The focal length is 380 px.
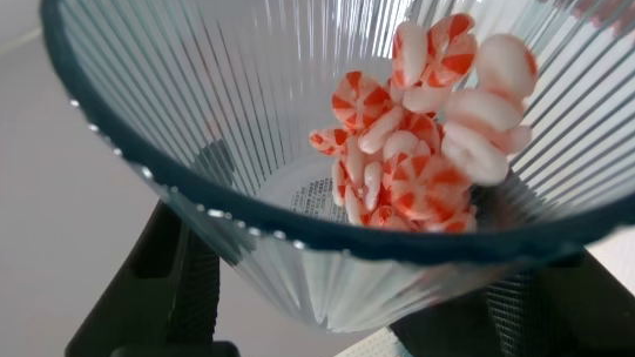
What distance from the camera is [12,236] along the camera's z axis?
37.8cm

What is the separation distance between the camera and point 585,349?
0.218 ft

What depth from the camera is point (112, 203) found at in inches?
15.42

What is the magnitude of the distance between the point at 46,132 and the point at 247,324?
293 millimetres

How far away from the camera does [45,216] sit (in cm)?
38.3

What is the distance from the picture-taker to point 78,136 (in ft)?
1.305

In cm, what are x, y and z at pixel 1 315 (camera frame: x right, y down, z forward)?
(-31.4, 13.6, 37.0)

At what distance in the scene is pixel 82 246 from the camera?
1.257 feet

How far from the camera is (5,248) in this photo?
1.233ft

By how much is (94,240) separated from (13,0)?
23.8 centimetres

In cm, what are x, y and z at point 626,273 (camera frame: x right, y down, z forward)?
(21.9, 6.7, 27.2)

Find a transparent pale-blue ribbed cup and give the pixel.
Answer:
(329, 136)

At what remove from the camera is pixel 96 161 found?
0.396m

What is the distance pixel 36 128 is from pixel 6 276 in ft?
0.505
